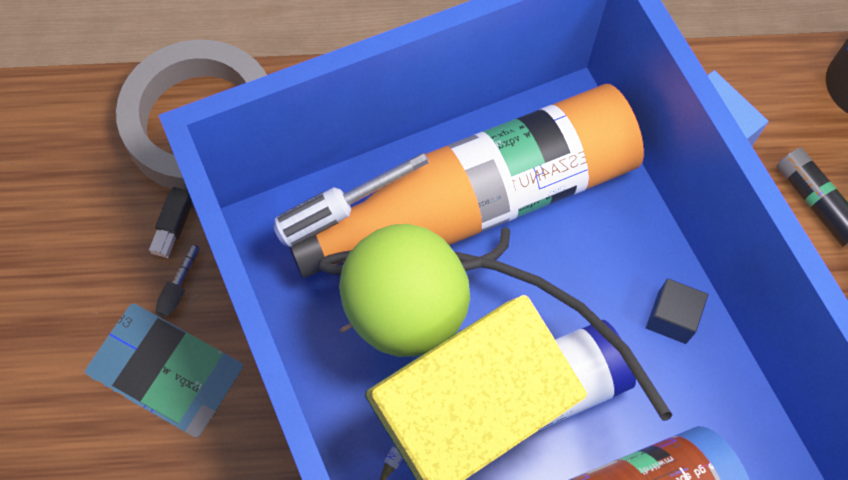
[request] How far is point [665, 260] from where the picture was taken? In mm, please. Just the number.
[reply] 694
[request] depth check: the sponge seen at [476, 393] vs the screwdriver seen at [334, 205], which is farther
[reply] screwdriver
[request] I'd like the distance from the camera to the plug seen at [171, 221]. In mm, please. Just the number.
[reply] 687
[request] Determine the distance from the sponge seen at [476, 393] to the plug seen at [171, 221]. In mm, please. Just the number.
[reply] 257
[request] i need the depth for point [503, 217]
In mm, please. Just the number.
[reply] 667
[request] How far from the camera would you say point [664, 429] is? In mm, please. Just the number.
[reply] 652
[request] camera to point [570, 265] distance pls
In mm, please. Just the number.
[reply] 692
